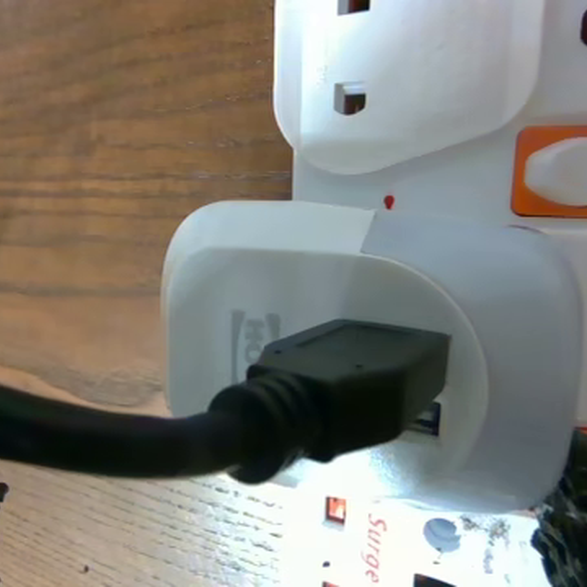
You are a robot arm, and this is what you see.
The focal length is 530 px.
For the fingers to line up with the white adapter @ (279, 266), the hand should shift 0.7 cm to the right.
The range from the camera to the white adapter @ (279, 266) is 8.0 cm.
